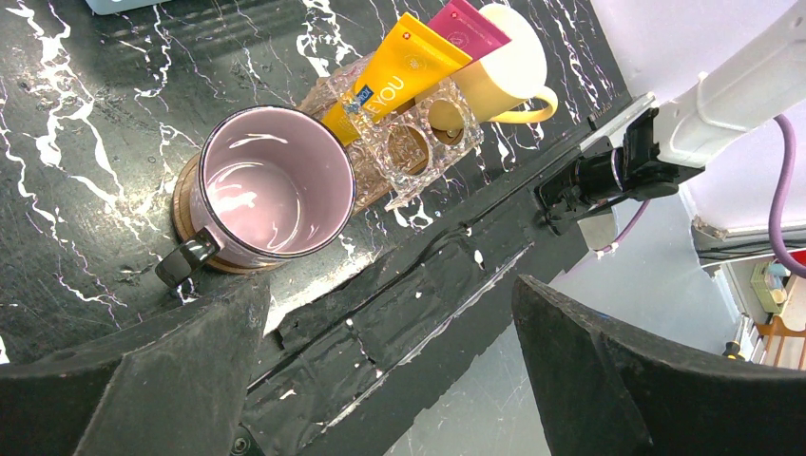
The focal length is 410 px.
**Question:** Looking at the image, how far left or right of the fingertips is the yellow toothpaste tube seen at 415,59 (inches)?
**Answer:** Right 0.5 inches

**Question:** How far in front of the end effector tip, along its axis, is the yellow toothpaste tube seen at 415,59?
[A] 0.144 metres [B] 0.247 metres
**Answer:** [A] 0.144 metres

